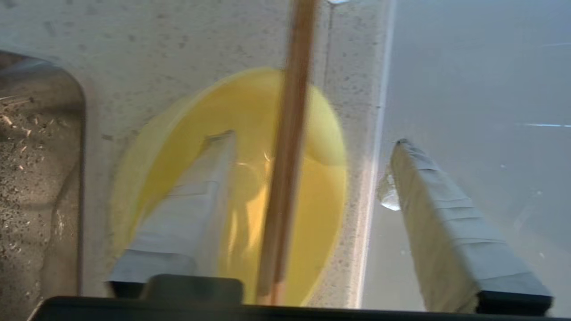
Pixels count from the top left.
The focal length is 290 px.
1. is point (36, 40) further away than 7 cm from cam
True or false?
true
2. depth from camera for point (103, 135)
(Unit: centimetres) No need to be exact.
13
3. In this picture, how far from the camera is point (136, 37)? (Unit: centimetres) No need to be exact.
13
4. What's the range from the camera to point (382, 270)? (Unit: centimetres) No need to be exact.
24
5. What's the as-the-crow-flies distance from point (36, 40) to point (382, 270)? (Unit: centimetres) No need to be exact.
26
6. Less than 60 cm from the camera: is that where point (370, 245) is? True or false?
true
